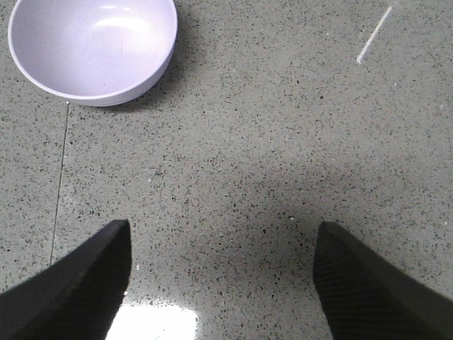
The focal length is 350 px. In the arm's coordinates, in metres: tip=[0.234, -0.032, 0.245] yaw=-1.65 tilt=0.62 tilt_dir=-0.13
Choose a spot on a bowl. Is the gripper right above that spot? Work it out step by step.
Bowl: pixel (100, 52)
Going straight down, the gripper lands at: (212, 246)
Gap right in the picture: about -0.110 m
Gap up in the picture: about 0.175 m
Picture right, in the arm's axes = (cos(yaw), sin(yaw)) = (cos(-1.65), sin(-1.65)) = (-0.079, -0.997)
Picture up, in the arm's axes = (-sin(yaw), cos(yaw)) = (0.997, -0.079)
Move = gap right * picture right + gap up * picture up = -0.110 * (-0.079, -0.997) + 0.175 * (0.997, -0.079) = (0.183, 0.096) m
Target = tip + move = (0.234, -0.032) + (0.183, 0.096) = (0.417, 0.064) m
Length of the move = sqrt(0.183^2 + 0.096^2) = 0.207 m
Lined up (within 0.02 m)? 0.207 >= 0.02, so no
